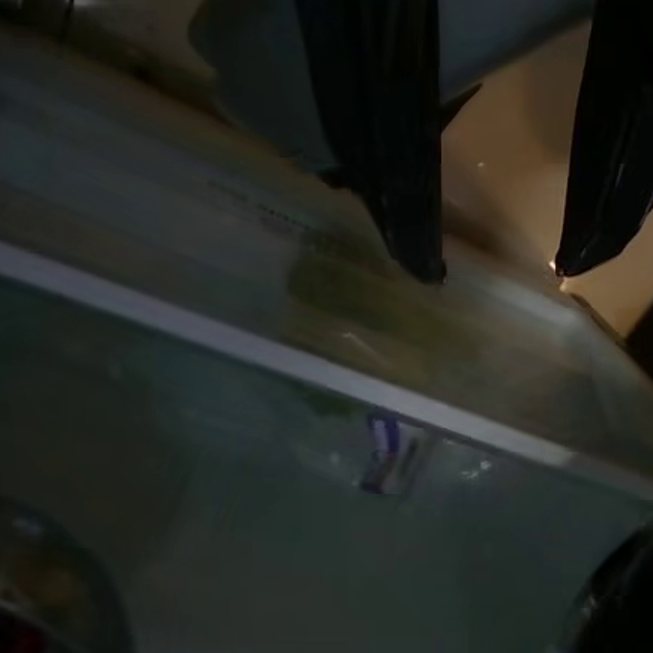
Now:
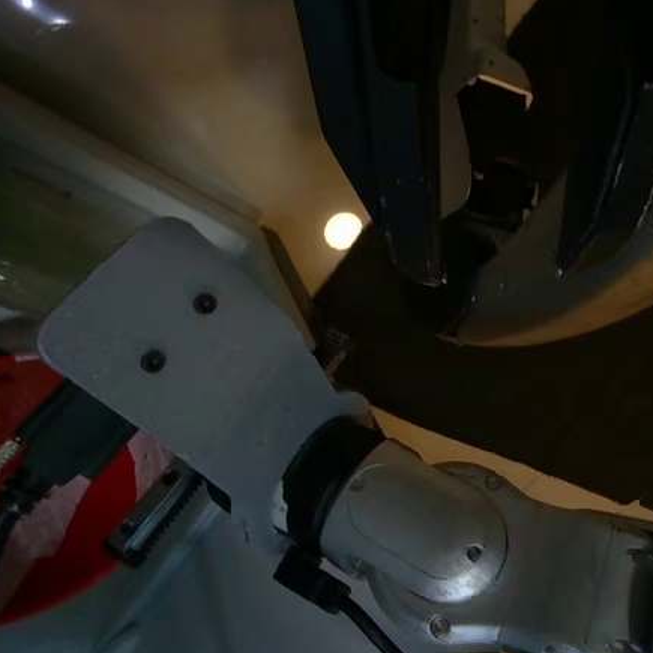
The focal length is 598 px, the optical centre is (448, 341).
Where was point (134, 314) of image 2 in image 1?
moved
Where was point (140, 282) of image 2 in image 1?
moved
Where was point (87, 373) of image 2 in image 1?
moved
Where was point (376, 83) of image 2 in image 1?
on the gripper
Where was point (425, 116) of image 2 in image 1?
on the gripper
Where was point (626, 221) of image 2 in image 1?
on the gripper
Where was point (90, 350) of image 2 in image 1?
moved
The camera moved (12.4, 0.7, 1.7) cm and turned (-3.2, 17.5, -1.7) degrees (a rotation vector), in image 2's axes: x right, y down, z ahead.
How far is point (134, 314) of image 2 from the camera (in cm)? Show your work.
Match in image 1: it moved, so can't triangulate
Estimated depth ≈ 14.5 cm
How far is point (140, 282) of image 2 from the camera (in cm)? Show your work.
Match in image 1: it moved, so can't triangulate
Estimated depth ≈ 14.5 cm
